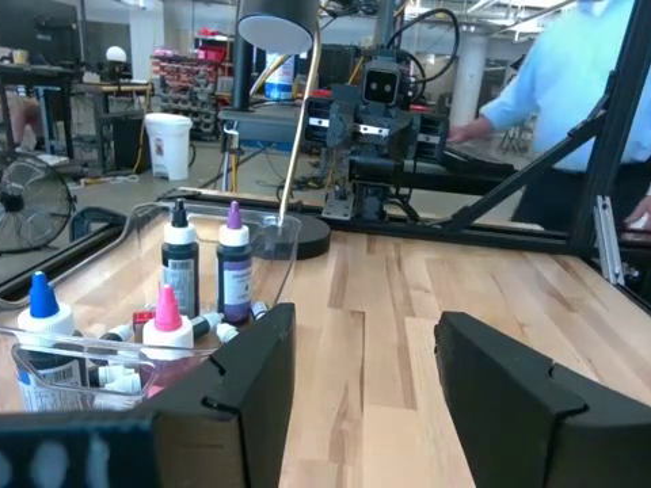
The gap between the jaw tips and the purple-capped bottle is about twenty-eight centimetres.
